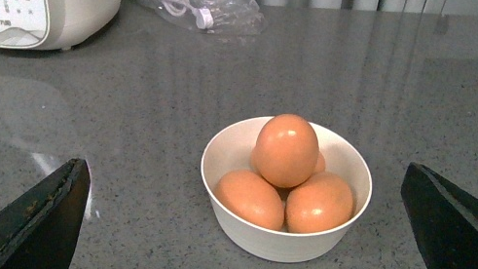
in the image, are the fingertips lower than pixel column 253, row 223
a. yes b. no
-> b. no
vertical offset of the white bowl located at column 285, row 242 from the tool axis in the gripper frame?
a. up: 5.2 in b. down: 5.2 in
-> b. down: 5.2 in
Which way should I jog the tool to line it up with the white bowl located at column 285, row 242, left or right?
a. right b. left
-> a. right
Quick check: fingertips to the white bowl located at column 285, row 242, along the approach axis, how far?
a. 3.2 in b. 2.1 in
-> a. 3.2 in
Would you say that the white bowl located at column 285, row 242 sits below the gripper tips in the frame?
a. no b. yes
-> b. yes
